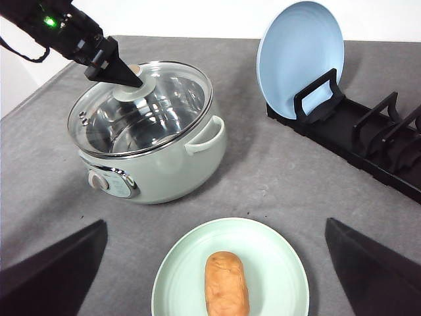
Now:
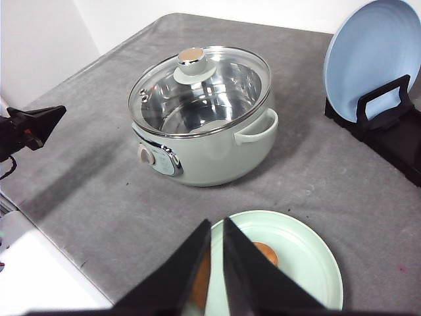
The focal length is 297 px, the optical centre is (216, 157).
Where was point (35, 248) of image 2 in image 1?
out of view
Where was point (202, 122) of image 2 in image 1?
[154, 139]
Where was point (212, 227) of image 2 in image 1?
[176, 245]
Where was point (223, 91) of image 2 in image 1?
[170, 106]
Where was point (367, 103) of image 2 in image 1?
[302, 100]
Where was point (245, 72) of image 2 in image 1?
[186, 84]
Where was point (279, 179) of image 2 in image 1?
[234, 184]
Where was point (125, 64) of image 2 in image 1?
[65, 94]
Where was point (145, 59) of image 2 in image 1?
[85, 86]
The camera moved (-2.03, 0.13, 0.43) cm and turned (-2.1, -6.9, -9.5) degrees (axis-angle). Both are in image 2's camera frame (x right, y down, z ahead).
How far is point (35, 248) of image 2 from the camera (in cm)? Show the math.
In image 1: out of view, so can't triangulate
Depth ≈ 50.6 cm
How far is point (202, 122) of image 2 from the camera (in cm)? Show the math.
In image 1: (154, 139)
Lens distortion: small
Corrected for the turn = (154, 139) rotated by (2.1, 6.9, 9.5) degrees = (195, 122)
Shift in x = 195 − 202 = -7 px, too small to triangulate
Depth ≈ 59.9 cm
